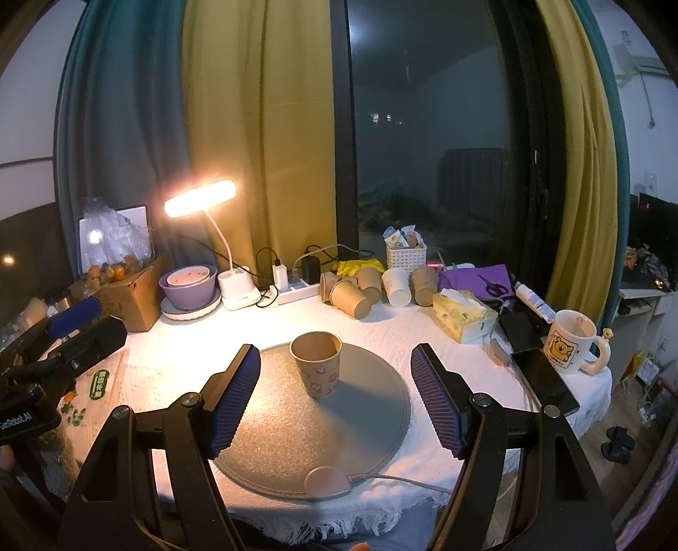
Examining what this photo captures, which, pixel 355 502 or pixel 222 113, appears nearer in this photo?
pixel 355 502

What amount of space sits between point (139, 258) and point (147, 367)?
31.0 centimetres

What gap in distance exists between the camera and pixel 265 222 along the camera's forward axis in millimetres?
671

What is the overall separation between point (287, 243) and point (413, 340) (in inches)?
16.14

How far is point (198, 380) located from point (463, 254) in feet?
3.347

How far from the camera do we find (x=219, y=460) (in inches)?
9.99

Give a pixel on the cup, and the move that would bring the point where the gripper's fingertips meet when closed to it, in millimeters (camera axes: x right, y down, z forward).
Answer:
(317, 368), offset (-25, 82, 202)

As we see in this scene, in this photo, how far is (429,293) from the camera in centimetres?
58.3

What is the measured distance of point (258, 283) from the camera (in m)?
0.713

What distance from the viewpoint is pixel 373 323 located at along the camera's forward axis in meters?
0.560

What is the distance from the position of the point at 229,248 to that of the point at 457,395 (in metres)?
0.649

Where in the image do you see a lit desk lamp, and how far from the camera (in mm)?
[198, 198], 463 mm

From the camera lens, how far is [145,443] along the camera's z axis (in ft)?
0.187

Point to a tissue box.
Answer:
(464, 316)

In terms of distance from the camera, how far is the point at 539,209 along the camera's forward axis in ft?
2.688

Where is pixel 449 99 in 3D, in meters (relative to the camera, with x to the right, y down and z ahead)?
(0.414, -0.649, 0.717)

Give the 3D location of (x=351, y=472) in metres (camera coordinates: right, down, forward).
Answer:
(0.020, 0.230, 0.246)

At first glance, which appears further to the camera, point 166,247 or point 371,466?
point 166,247

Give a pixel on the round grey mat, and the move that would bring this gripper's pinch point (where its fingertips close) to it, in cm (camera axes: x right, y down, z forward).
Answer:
(263, 441), offset (-9.7, 18.1, 16.1)

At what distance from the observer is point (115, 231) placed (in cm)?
50.4

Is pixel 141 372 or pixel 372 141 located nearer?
pixel 141 372

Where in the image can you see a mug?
(569, 346)
